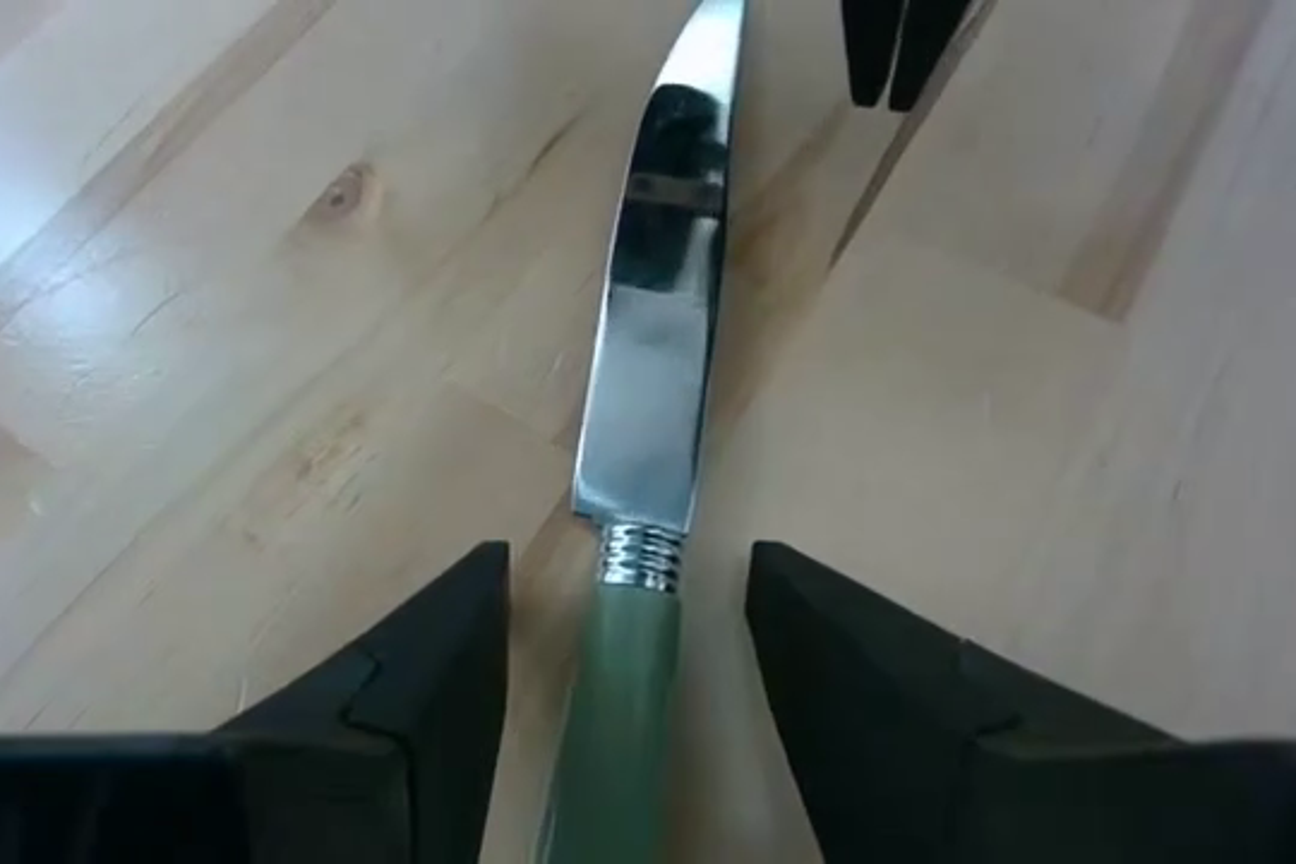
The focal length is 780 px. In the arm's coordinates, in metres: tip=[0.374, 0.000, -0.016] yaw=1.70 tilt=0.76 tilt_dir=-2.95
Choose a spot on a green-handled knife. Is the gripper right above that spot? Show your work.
Green-handled knife: pixel (642, 481)
Spot straight below the gripper: (635, 574)
Offset right in the picture ~ 0.002 m
Offset up in the picture ~ 0.013 m
Picture right, in the arm's axes = (cos(yaw), sin(yaw)) = (cos(1.70), sin(1.70)) = (-0.129, 0.992)
Picture up, in the arm's axes = (-sin(yaw), cos(yaw)) = (-0.992, -0.129)
Move = offset right * picture right + offset up * picture up = 0.002 * (-0.129, 0.992) + 0.013 * (-0.992, -0.129) = (-0.013, 0.000) m
Target = tip + move = (0.374, 0.000) + (-0.013, 0.000) = (0.361, 0.000) m
Length of the move = sqrt((-0.013)**2 + 0.000**2) = 0.013 m
Lined up (within 0.02 m)? 0.013 < 0.02, so yes
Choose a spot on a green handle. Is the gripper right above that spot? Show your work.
Green handle: pixel (630, 685)
Spot straight below the gripper: (635, 574)
Offset right in the picture ~ -0.001 m
Offset up in the picture ~ -0.015 m
Picture right, in the arm's axes = (cos(yaw), sin(yaw)) = (cos(1.70), sin(1.70)) = (-0.129, 0.992)
Picture up, in the arm's axes = (-sin(yaw), cos(yaw)) = (-0.992, -0.129)
Move = offset right * picture right + offset up * picture up = -0.001 * (-0.129, 0.992) + (-0.015) * (-0.992, -0.129) = (0.015, 0.001) m
Target = tip + move = (0.374, 0.000) + (0.015, 0.001) = (0.389, 0.001) m
Length of the move = sqrt(0.015**2 + 0.001**2) = 0.015 m
Lined up (within 0.02 m)? 0.015 < 0.02, so yes
